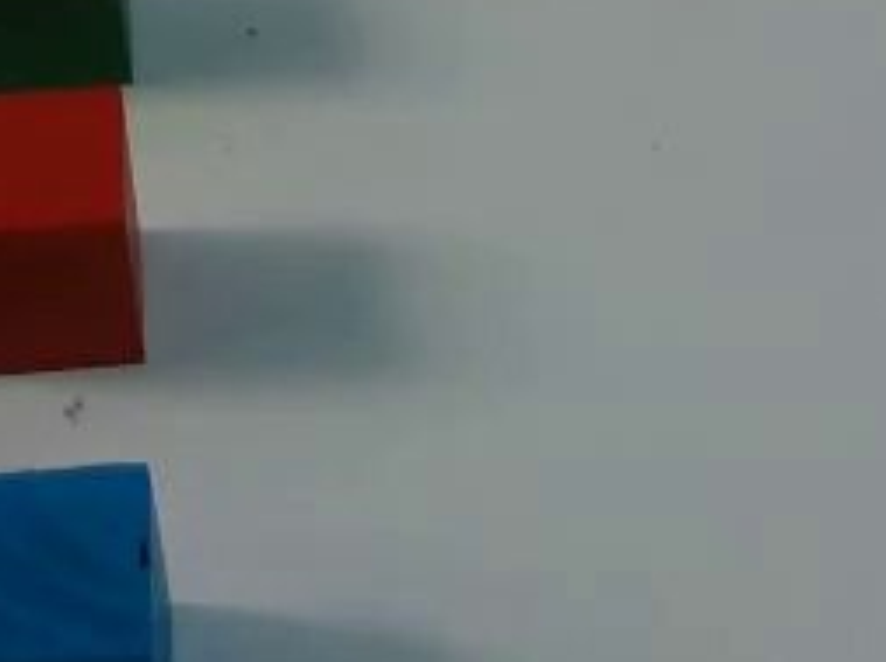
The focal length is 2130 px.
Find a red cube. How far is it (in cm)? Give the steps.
Pixel: (29, 236)
Edge pixels: (17, 94), (39, 370)
Size in pixels = sqrt((39 - 17)^2 + (370 - 94)^2) = 277 px
Actual size ≈ 6.7 cm
Depth = focal length * actual size / size in pixels = 2130 * 6.7 / 277 = 51.5 cm
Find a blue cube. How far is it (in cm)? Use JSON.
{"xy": [36, 656], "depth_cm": 40.9}
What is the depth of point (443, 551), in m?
0.49
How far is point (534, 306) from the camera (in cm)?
53.6
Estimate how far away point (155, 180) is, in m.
0.58
